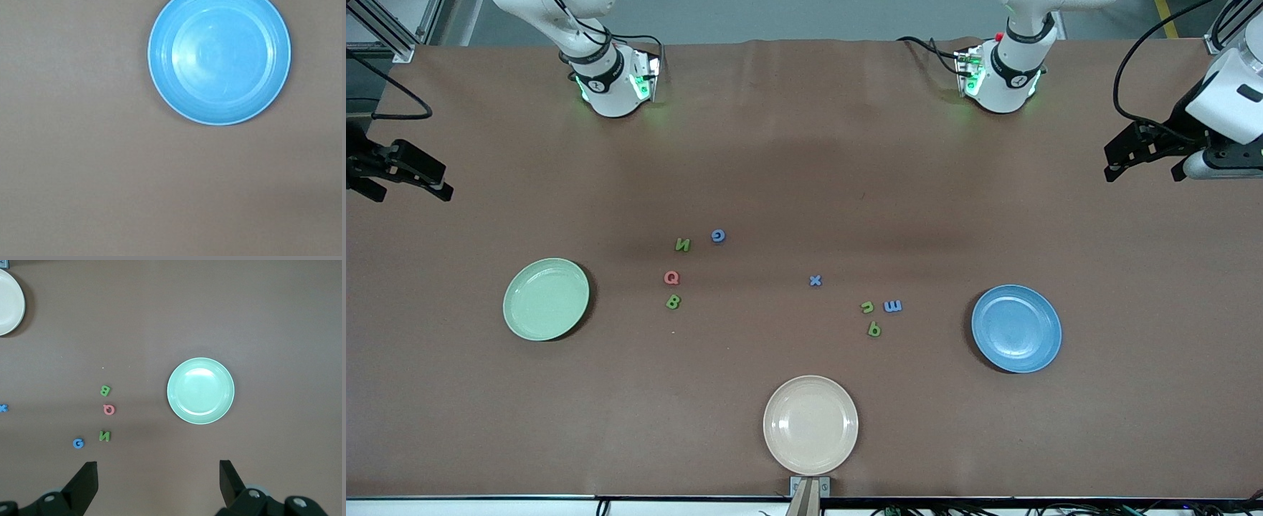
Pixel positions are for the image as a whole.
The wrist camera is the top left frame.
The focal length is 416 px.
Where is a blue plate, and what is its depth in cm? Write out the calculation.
Pixel: (219, 52)
Endpoints: (146, 53), (291, 53)
Apparent span = 291 - 146 = 145 px
True span ≈ 20.1 cm
Distance from the camera = focal length · true span / apparent span = 416 · 20.1 / 145 = 57.7 cm
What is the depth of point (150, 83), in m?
0.607
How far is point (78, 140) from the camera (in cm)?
61.7
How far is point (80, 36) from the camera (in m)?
0.602
